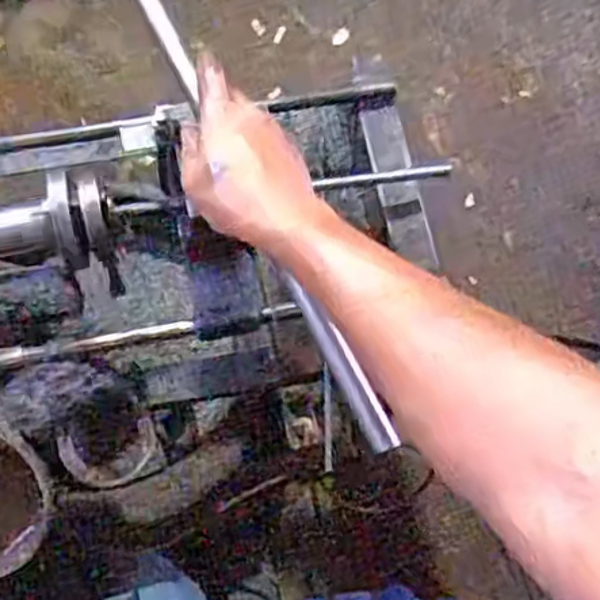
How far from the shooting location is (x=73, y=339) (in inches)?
26.90

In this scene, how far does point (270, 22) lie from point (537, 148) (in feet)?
2.012

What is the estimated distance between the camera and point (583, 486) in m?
0.312

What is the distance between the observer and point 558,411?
32.7 centimetres

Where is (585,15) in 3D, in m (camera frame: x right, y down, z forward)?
(0.632, -0.632, 1.727)

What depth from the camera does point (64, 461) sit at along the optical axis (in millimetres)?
683

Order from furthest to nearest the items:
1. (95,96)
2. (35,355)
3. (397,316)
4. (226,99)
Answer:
(95,96) > (35,355) > (226,99) > (397,316)

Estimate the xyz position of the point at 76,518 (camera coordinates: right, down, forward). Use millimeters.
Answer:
(-202, 196, 692)

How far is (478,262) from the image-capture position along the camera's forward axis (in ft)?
5.186

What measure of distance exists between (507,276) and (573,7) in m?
0.653

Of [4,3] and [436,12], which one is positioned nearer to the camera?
[4,3]

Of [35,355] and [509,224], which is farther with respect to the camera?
[509,224]

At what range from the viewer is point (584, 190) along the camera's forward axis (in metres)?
1.664

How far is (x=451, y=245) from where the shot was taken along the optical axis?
159.9cm

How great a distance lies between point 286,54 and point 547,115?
57.2cm

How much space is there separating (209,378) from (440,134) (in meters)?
1.007

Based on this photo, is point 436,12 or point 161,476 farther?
point 436,12

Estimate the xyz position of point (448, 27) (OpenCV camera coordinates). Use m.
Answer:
(0.329, -0.603, 1.703)

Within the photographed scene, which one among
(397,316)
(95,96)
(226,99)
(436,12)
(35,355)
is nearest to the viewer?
(397,316)

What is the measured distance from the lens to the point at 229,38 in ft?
5.491

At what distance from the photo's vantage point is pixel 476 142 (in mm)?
1561

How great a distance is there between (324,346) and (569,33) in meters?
1.444

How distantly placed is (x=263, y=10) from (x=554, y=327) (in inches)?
34.93
